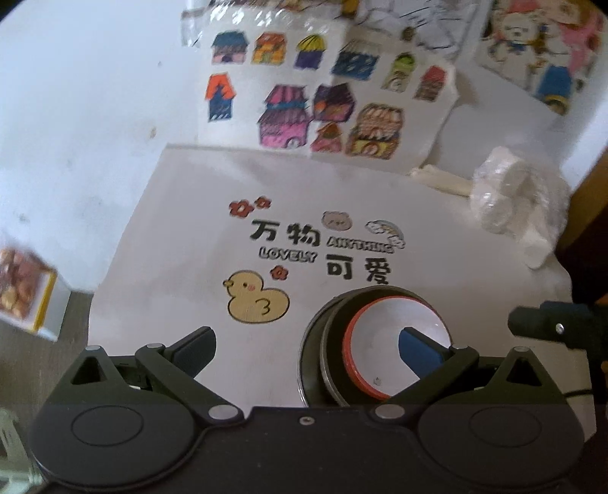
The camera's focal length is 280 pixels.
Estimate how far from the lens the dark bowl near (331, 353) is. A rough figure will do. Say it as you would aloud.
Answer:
two hundred fifteen millimetres
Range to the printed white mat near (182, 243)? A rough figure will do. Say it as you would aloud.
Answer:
three hundred twenty-one millimetres
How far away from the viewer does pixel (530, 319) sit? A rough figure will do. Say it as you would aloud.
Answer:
one hundred thirty-four millimetres
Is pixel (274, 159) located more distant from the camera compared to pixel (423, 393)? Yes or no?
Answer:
yes
